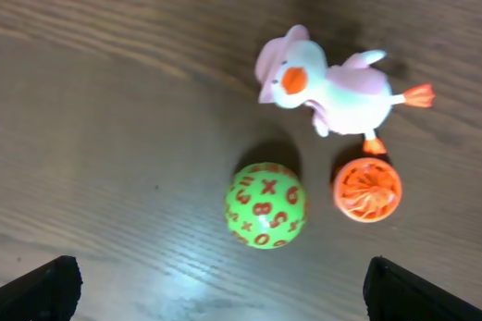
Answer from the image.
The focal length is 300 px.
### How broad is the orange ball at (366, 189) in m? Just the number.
0.051

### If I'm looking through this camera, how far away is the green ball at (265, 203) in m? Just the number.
0.206

